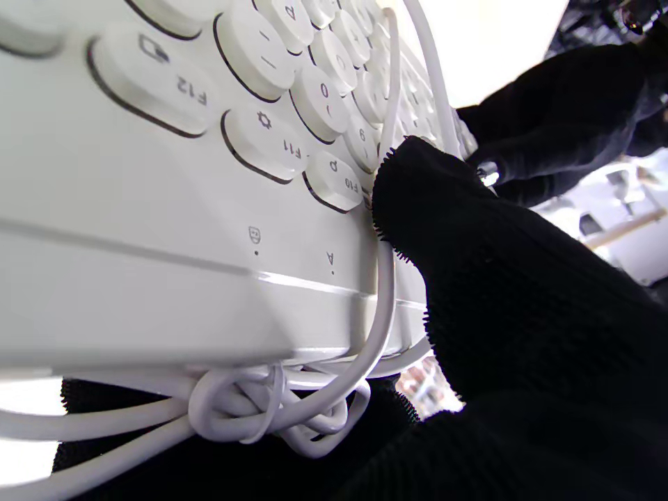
Let me check the distance from point (466, 234) to point (464, 275). Measure in inches. -> Approximately 0.3 in.
Find which of point (614, 101) and point (222, 409) lies farther from the camera. -> Point (614, 101).
How far is point (472, 66) located from point (238, 42)? Measure in inches. -> Approximately 20.9 in.
Estimate how far from the lens point (238, 42) is. Measure in inches. -> Approximately 3.1 in.
In the actual world, point (225, 40) is how far from point (222, 409)? Measure in inches. -> Approximately 2.8 in.
